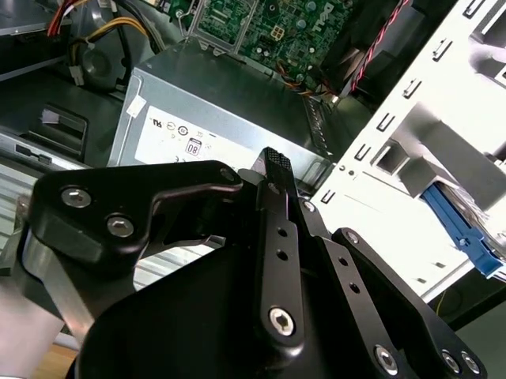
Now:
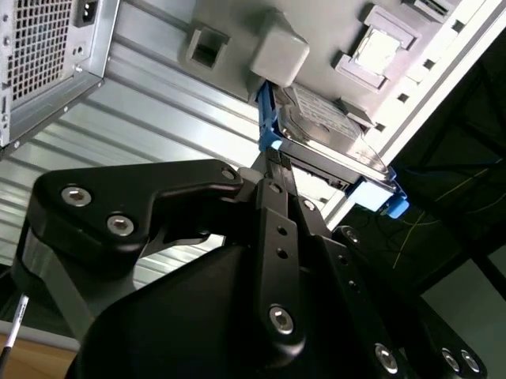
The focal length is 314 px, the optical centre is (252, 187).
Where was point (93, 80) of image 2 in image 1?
hidden
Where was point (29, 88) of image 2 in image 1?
hidden
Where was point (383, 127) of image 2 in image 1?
out of view
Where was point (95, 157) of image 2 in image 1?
hidden
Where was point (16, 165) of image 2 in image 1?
hidden
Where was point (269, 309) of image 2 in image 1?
on the gripper
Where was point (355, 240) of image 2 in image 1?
on the gripper
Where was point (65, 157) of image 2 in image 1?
hidden
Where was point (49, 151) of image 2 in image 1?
hidden
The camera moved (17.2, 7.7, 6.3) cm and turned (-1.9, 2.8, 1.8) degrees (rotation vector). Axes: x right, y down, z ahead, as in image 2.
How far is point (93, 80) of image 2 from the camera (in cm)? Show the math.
Match in image 1: hidden, so can't triangulate
Depth by eye: about 31.0 cm
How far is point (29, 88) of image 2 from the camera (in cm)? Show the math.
Match in image 1: hidden, so can't triangulate
Depth by eye: about 22.8 cm
